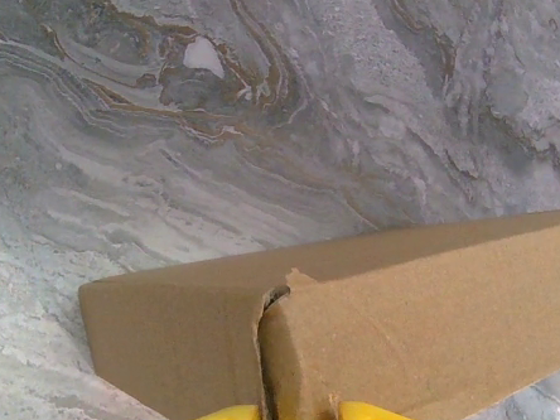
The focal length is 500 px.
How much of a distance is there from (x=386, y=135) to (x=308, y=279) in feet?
0.769

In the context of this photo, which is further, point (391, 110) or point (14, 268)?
point (391, 110)

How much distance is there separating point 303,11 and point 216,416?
25.6cm

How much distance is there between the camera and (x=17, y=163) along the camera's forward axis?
0.637 ft

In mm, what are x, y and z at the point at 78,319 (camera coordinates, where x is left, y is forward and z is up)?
(82, 199, -45)

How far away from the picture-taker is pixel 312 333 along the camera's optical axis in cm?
9.2

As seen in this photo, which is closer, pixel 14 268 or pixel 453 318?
pixel 453 318

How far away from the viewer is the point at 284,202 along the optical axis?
265 millimetres

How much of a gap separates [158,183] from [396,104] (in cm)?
17.4

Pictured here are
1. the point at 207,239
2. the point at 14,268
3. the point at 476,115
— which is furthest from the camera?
the point at 476,115

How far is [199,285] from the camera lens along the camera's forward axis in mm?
114

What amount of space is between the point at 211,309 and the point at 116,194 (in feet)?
0.406

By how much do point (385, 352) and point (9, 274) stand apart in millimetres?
152

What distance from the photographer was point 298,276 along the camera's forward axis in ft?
0.327

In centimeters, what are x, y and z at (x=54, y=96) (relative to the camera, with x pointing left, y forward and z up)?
(9.2, 20.6, 4.6)

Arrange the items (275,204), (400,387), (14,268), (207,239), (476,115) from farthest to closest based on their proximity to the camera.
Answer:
(476,115) → (275,204) → (207,239) → (14,268) → (400,387)

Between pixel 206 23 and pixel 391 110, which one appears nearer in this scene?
pixel 206 23

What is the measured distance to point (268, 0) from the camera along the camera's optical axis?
27.5 centimetres

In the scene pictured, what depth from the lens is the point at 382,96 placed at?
31.9 centimetres

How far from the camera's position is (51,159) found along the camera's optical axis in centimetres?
20.2

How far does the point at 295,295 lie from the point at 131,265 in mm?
139

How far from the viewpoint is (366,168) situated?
11.94 inches

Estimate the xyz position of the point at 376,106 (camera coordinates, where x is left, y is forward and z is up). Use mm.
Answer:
(-61, 315, 64)
